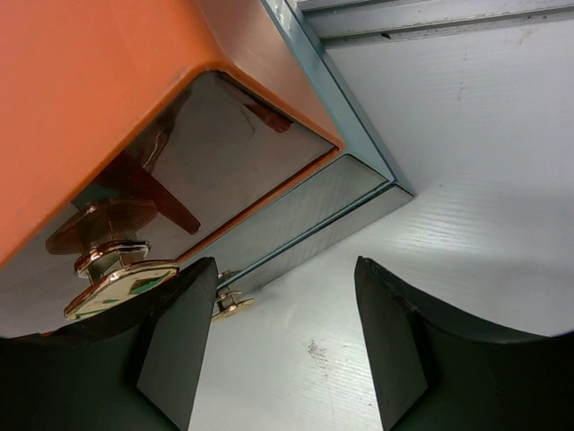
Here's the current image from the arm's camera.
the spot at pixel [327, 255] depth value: 0.297m
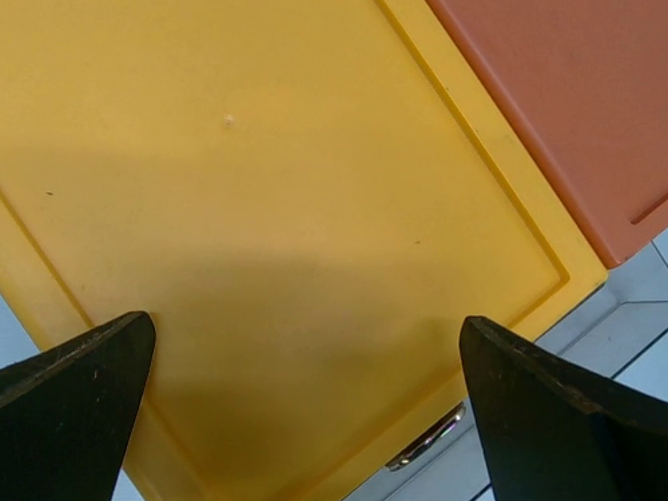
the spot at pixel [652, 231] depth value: 0.187m
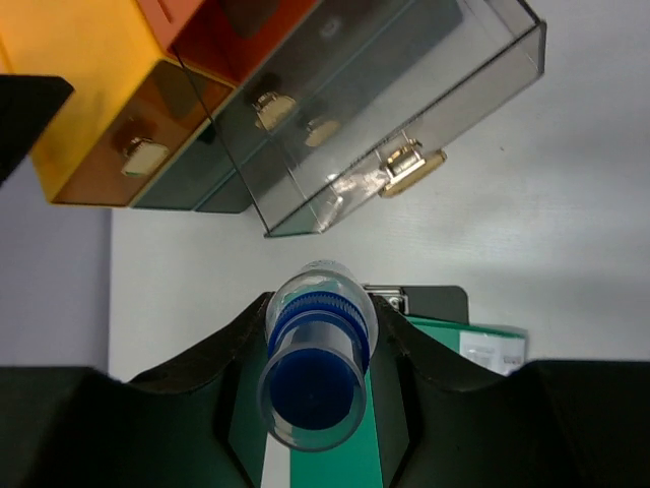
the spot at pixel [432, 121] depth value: 0.208m
